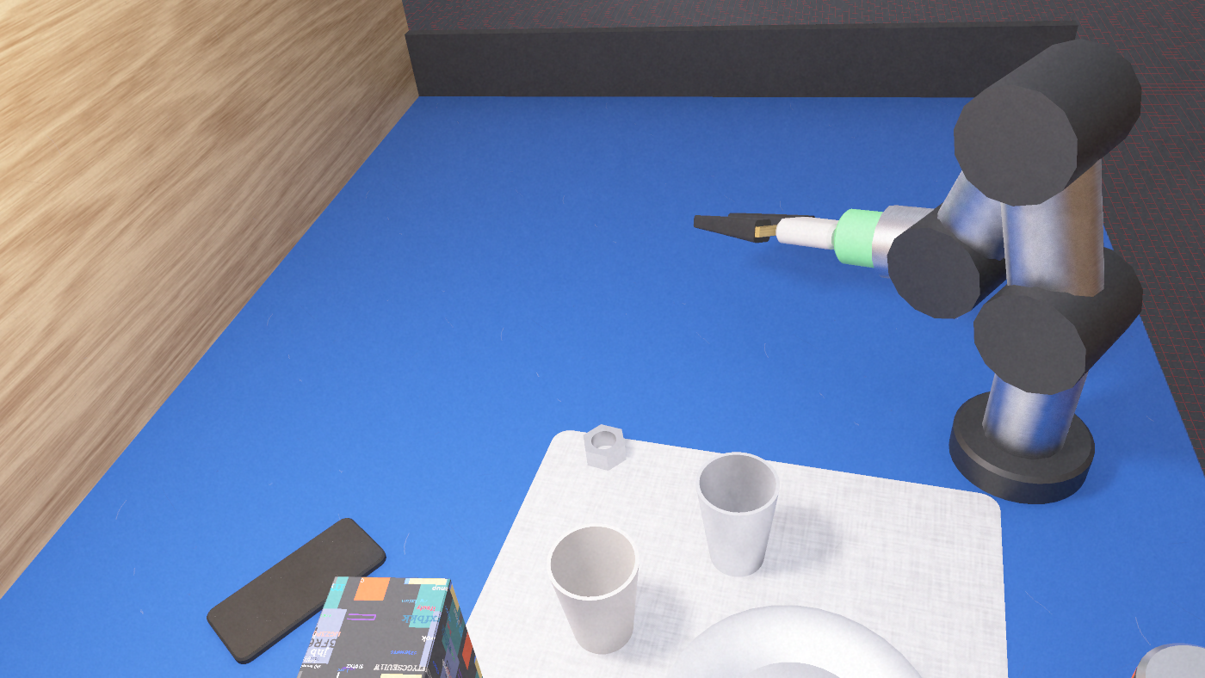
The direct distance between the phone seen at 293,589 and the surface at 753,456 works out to forty-two centimetres.
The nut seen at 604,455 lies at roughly eighty-five centimetres from the camera.
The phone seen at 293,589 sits seventy-eight centimetres from the camera.
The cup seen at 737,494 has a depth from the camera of seventy-six centimetres.
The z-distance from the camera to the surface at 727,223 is ninety-two centimetres.
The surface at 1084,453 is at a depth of seventy-eight centimetres.
